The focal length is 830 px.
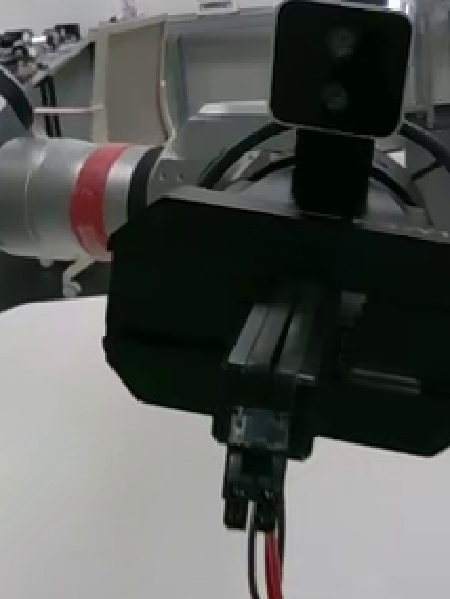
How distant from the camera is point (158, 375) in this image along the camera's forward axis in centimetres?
25.9

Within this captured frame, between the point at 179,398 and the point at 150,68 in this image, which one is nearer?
the point at 179,398

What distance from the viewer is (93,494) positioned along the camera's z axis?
2.510 ft

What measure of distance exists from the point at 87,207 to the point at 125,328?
0.718 ft

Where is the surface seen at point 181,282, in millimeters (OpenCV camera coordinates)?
(-13, -6, 254)

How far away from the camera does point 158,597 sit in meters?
0.640

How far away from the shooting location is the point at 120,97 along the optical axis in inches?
118.77

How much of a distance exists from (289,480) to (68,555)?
0.189 meters

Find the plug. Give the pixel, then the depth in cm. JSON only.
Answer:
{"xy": [253, 457], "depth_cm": 16.5}

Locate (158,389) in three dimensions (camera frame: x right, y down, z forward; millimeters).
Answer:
(-20, 26, 261)

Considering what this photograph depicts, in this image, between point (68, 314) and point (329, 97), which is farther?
point (68, 314)

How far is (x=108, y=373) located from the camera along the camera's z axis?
968 mm

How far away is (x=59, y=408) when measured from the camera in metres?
0.908

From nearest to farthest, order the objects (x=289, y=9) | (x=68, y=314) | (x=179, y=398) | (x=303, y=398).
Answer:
(x=303, y=398) → (x=289, y=9) → (x=179, y=398) → (x=68, y=314)

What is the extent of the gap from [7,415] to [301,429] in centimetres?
77.3

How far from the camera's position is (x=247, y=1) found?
4578mm

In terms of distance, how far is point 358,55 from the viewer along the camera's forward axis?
0.777 ft

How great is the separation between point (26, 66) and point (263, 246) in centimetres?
370.5
